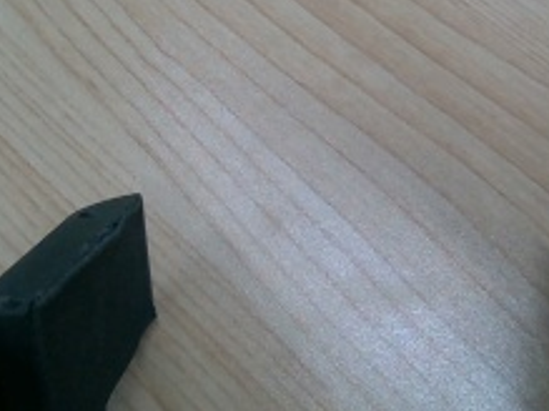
What depth would a depth sensor at the camera report for point (106, 382)? Answer in a sentence.
The depth is 7.8 cm.
please estimate depth for point (196, 349)
Tell me briefly.
Close to 10.1 cm.
What's the depth to point (427, 86)? Answer in a sentence.
That's 12.4 cm.
I want to know how far point (392, 299) is from the camera. Tell me briefly.
Roughly 10.2 cm.
Is it point (302, 139) or point (344, 392) that's closer to the camera? Tell me briefly.
Closer: point (344, 392)
I want to know how far point (292, 93) is from the camera. Tell me briefly.
Maybe 12.6 cm.
How far do you reckon point (344, 392) is from point (302, 139)? Tell me briefly.
Somewhere around 5.4 cm.
